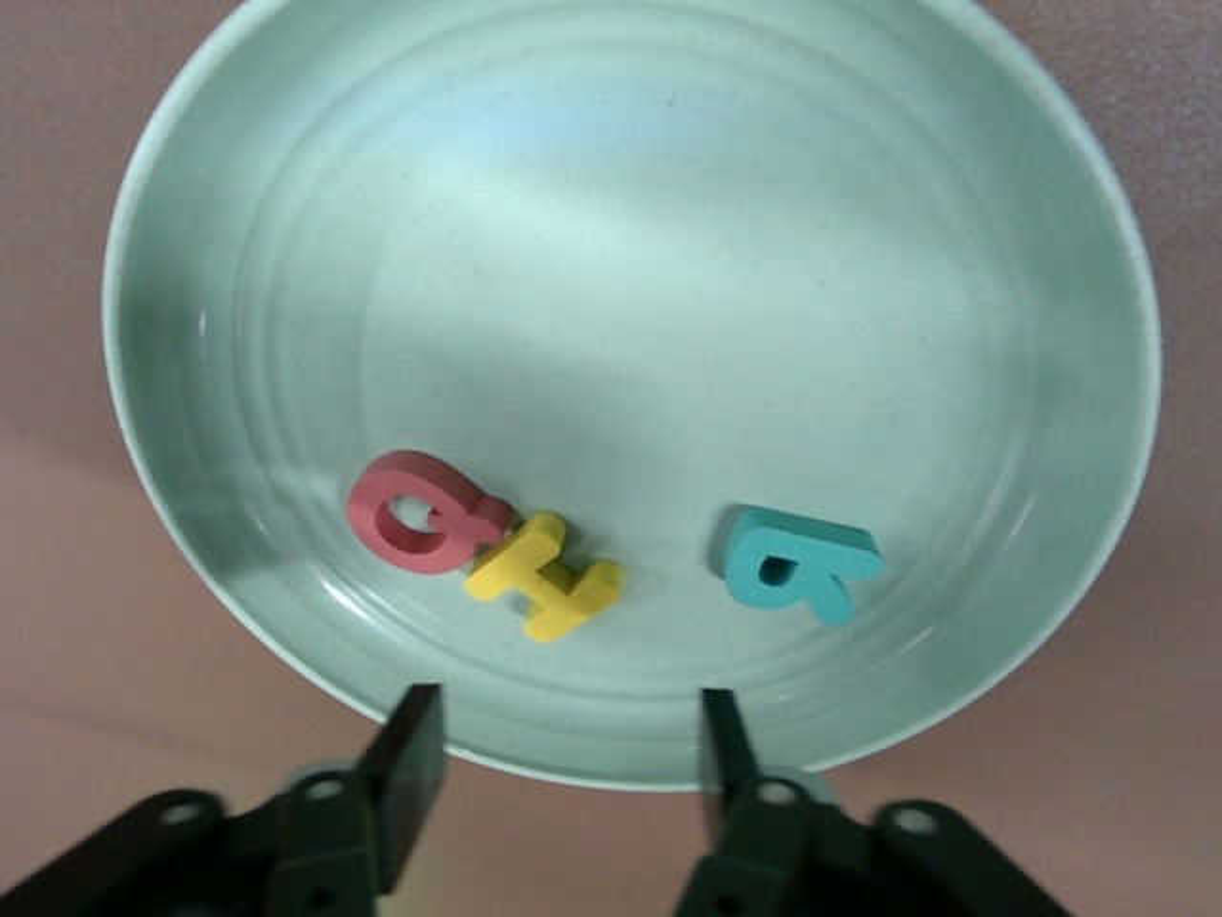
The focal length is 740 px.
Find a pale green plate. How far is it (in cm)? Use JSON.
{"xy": [631, 211], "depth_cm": 13.9}
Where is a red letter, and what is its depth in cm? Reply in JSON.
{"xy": [411, 512], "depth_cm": 18.4}
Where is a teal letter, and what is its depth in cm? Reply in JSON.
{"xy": [799, 560], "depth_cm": 17.2}
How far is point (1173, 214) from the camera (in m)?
0.14
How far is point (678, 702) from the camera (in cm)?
20.8
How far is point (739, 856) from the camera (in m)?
0.09
